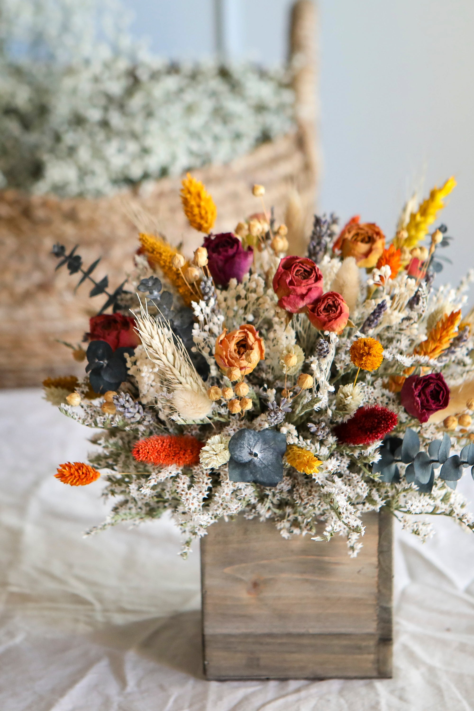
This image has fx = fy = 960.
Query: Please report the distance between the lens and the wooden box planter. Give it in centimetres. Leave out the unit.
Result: 65.8
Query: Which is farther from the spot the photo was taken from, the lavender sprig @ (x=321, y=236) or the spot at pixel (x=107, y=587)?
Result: spot at pixel (x=107, y=587)
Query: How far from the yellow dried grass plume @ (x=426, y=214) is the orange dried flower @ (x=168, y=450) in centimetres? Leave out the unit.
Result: 23.7
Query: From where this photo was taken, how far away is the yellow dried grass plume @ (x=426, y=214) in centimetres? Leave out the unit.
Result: 65.1
